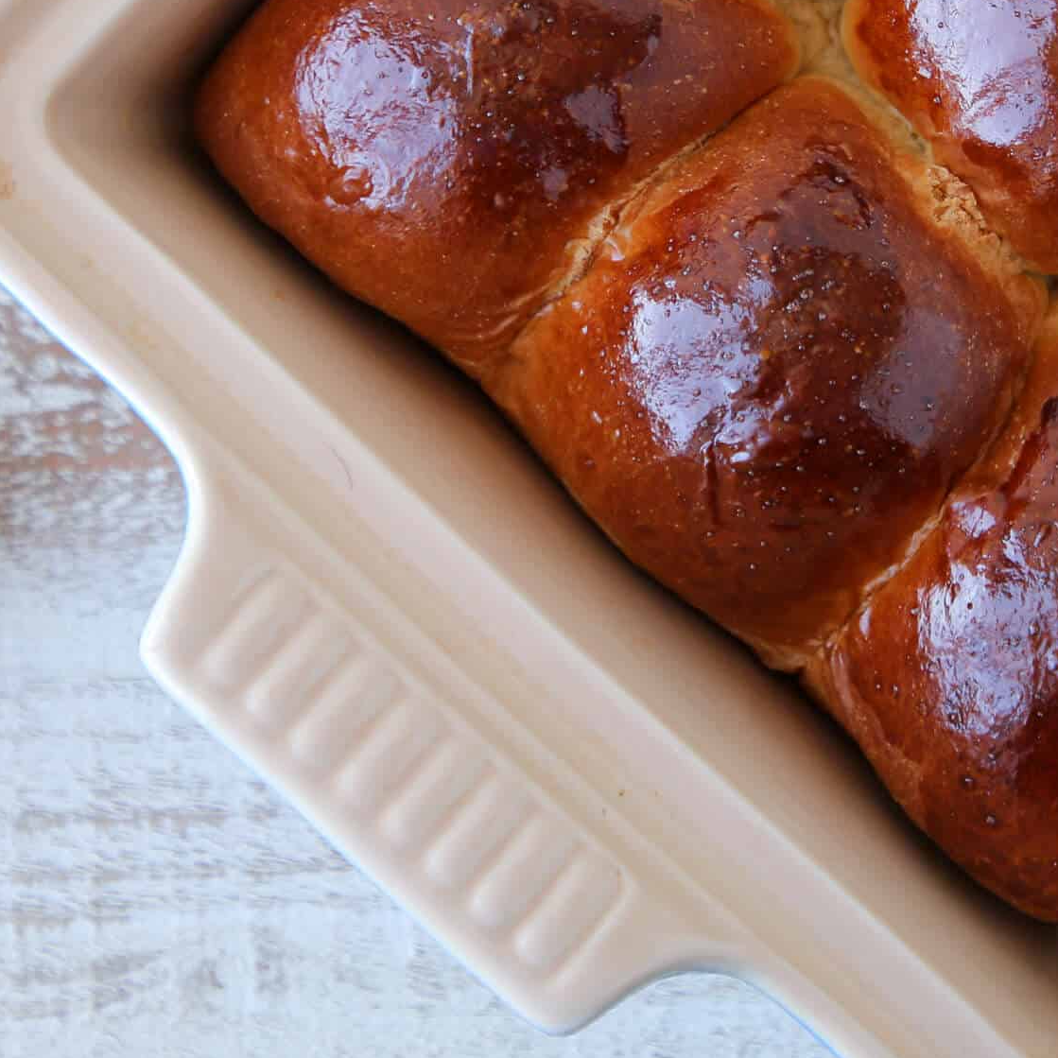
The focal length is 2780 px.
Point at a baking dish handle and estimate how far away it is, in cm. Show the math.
Pixel: (404, 765)
Edge pixels: (183, 550), (636, 986)
Size in the image = √((636 - 183)² + (986 - 550)²) = 629 px
Actual size ≈ 9.9 cm
Distance = focal length · actual size / size in the image = 2780 · 9.9 / 629 = 43.8 cm
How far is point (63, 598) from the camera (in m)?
0.566
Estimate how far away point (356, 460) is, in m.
0.448
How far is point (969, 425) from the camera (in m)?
0.454
